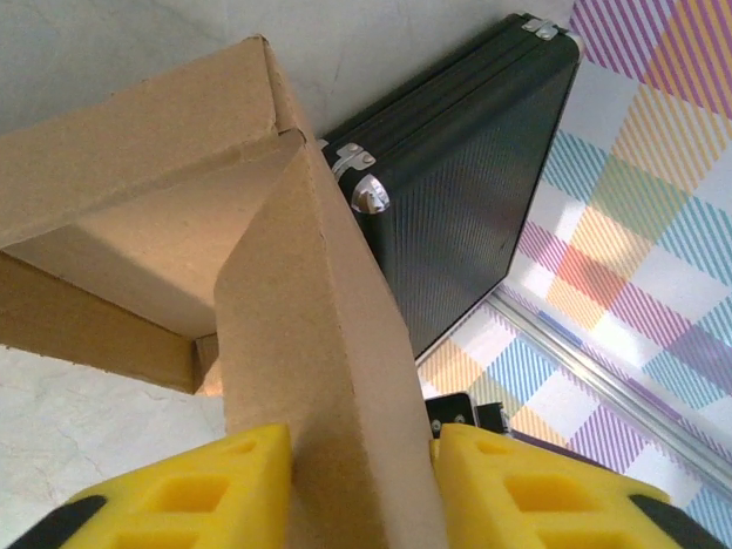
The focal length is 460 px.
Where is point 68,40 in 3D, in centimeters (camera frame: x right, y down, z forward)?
(-10.7, -8.4, 16.3)

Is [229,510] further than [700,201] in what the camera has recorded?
No

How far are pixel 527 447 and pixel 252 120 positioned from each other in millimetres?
93

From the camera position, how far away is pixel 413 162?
0.851 feet

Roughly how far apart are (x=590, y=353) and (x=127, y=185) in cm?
82.0

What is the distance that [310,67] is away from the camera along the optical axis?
0.803ft

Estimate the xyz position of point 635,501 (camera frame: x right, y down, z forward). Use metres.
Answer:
(0.036, 0.031, 0.062)

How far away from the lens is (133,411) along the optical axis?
1.051 feet

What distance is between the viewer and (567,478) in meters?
0.069

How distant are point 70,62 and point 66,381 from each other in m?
0.179

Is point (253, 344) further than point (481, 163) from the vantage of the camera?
No

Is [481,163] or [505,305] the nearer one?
[481,163]

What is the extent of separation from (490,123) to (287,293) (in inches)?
8.50

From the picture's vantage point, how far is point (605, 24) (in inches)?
15.51

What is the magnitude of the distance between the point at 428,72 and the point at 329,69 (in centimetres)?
7.7

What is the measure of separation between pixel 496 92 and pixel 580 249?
0.406 meters

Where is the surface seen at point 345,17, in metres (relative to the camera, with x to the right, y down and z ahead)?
(-0.011, -0.136, 0.241)

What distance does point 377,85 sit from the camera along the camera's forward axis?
289 millimetres

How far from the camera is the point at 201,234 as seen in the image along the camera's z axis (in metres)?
0.190

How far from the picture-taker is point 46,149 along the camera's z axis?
13.1 cm

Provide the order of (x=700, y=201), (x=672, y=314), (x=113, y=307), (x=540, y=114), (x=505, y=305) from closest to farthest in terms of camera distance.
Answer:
(x=113, y=307) < (x=540, y=114) < (x=700, y=201) < (x=672, y=314) < (x=505, y=305)

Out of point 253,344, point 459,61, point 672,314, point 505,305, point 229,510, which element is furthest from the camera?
point 505,305

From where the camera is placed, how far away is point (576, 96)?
0.464 metres
